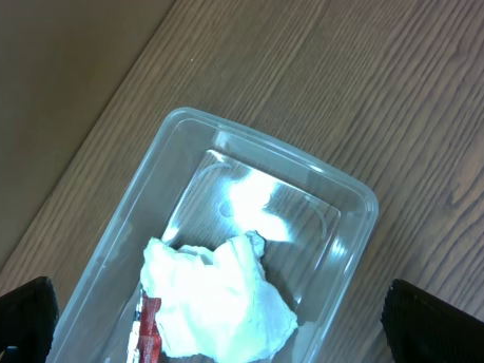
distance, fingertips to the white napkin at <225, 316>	240mm.
